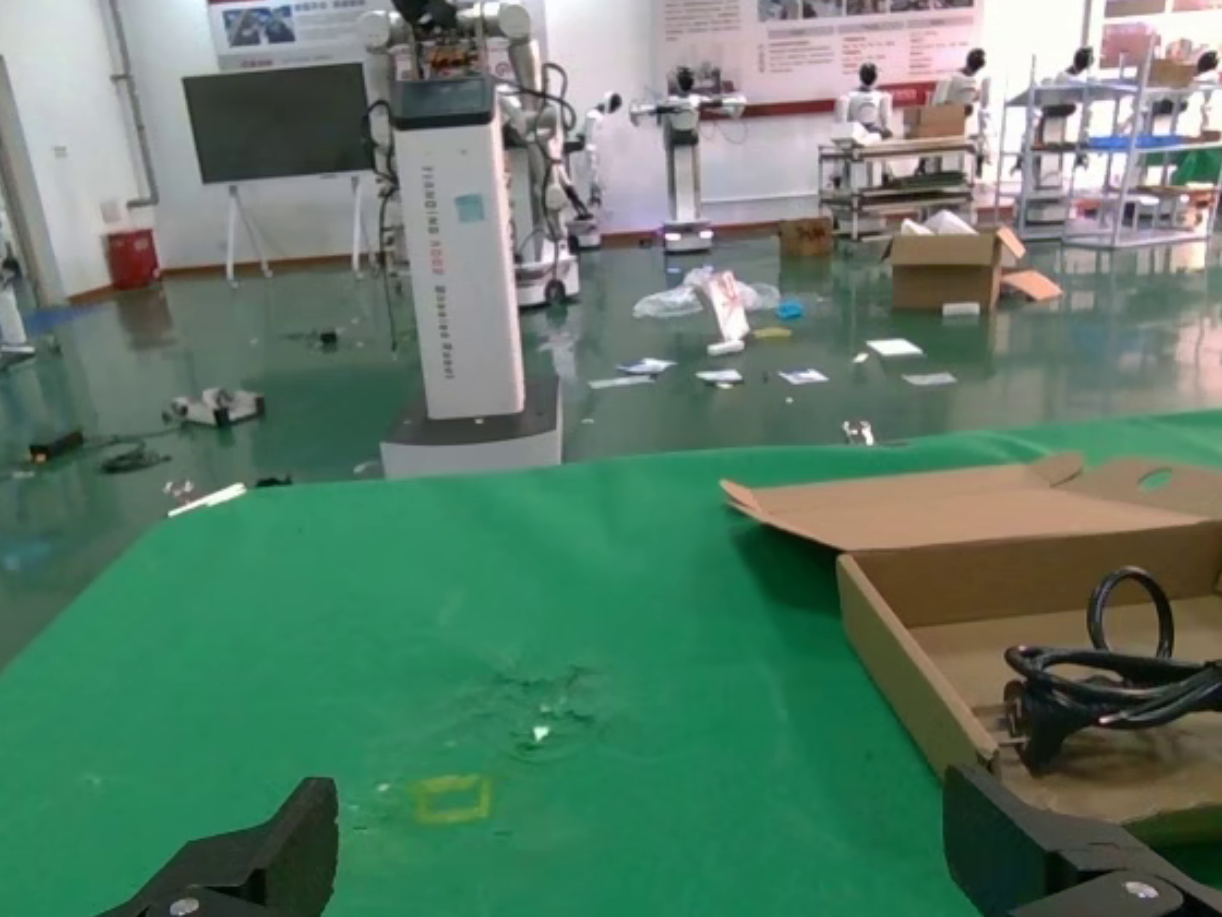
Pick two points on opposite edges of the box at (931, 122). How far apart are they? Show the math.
Actual size ≈ 43.5 cm
Edge pixels: (904, 122), (965, 122)
Size in the image = 965 - 904 = 61 px
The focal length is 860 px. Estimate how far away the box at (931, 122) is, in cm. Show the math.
Distance = focal length × actual size / size in the image = 860 × 43.5 / 61 = 613.3 cm
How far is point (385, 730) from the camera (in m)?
0.48
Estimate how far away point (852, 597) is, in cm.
50.1
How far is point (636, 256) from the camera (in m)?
6.07
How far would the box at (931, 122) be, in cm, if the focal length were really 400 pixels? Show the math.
Distance = focal length × actual size / size in the image = 400 × 43.5 / 61 = 285.2 cm
